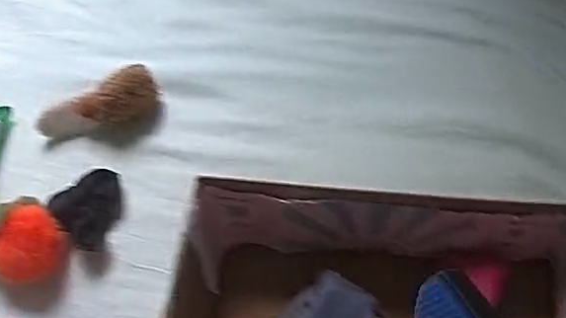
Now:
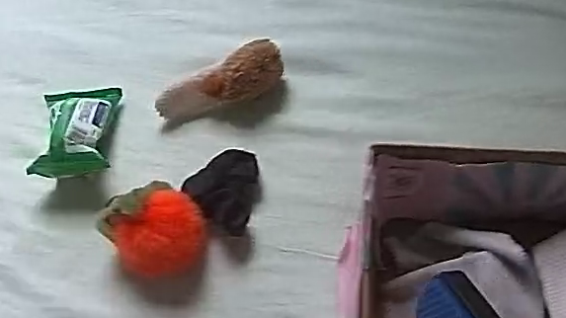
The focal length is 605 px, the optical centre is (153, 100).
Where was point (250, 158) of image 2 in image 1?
[114, 178]
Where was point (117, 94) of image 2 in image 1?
[7, 112]
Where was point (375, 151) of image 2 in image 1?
[201, 183]
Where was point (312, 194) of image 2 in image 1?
[172, 215]
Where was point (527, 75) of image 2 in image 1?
[411, 103]
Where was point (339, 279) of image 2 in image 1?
hidden
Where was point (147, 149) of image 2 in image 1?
[30, 165]
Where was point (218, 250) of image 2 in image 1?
[78, 263]
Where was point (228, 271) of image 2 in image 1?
[85, 282]
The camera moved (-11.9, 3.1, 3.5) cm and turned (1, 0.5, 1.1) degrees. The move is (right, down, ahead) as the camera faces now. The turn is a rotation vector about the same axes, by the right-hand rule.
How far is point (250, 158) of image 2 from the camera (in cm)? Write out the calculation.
Match in image 1: (114, 178)
Lens distortion: small
Without the rotation = (114, 178) rotated by (-1, -0.5, -1.1) degrees = (110, 190)
Shift in x = 110 - 250 = -140 px
Pixels from centre = 110 - 153 = -43 px
Depth = (focal length * move right - pixels from centre * move ahead) / shift = (605 * (-11.9) - (-43) * 3.5) / (-140) = (-7199.5 - (-150.5)) / (-140) = -7049 / (-140) = 50.4 cm
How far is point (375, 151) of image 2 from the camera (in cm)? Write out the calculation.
Match in image 1: (201, 183)
Lens distortion: too large to triangulate
Depth by eye: about 39.2 cm
